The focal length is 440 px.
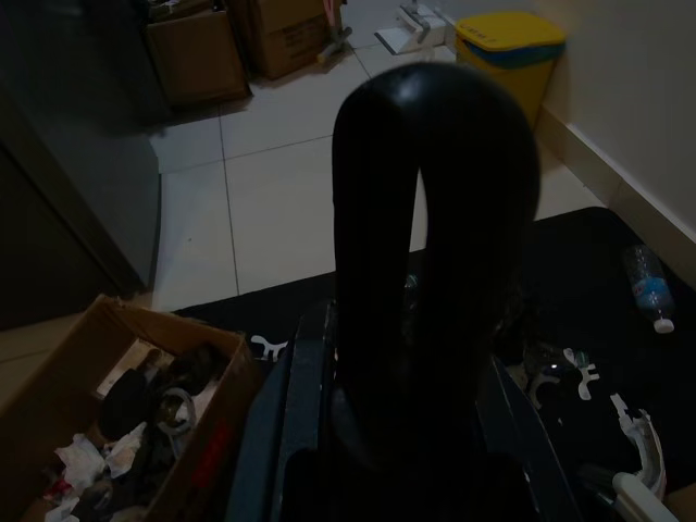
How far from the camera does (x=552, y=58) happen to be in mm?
907

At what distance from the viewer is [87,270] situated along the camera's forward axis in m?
0.74

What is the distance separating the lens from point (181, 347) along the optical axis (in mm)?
666

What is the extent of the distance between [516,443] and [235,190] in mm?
1001

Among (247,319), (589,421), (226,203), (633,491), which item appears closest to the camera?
(633,491)

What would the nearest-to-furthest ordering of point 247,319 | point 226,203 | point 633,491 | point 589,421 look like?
point 633,491 → point 589,421 → point 247,319 → point 226,203

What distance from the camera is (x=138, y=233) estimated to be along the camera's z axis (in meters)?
0.82

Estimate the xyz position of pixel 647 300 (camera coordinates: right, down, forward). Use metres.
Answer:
(0.476, 0.062, 0.684)

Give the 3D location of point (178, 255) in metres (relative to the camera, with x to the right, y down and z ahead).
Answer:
(-0.356, -0.014, 0.891)

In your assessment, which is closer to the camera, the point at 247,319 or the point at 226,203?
the point at 247,319

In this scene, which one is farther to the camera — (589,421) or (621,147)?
(621,147)

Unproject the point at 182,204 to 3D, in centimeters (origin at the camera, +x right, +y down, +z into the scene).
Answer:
(-38.5, -13.0, 98.3)

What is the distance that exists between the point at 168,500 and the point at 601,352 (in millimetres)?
624

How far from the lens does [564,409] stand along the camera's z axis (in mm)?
598

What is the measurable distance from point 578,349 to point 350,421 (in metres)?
0.70

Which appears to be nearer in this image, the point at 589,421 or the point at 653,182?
the point at 589,421

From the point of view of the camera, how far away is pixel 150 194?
924mm

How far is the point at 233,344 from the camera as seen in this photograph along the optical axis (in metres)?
0.58

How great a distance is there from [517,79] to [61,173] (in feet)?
2.84

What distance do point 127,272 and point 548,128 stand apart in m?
0.95

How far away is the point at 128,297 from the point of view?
2.671 feet

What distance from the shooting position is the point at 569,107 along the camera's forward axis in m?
0.93

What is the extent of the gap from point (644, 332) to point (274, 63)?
1176 mm
